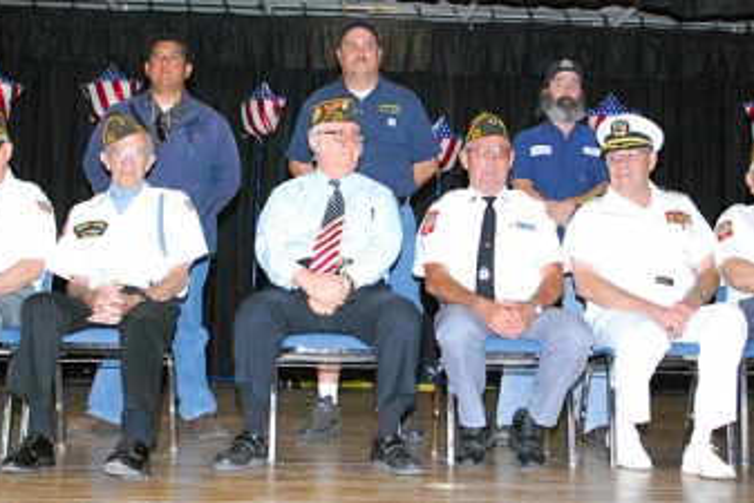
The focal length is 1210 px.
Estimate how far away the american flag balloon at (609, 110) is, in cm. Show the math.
Endpoints: (591, 128), (635, 110)
Actual size ≈ 32.5 cm
Apparent size = √((635 − 591)² + (128 − 110)²) = 48 px
Distance = focal length × actual size ÷ apparent size = 1210 × 32.5 ÷ 48 = 819.3 cm
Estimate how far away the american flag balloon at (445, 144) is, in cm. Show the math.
Endpoints: (444, 115), (451, 170)
Actual size ≈ 37.4 cm
Apparent size = √((451 − 444)² + (170 − 115)²) = 55 px
Distance = focal length × actual size ÷ apparent size = 1210 × 37.4 ÷ 55 = 822.8 cm
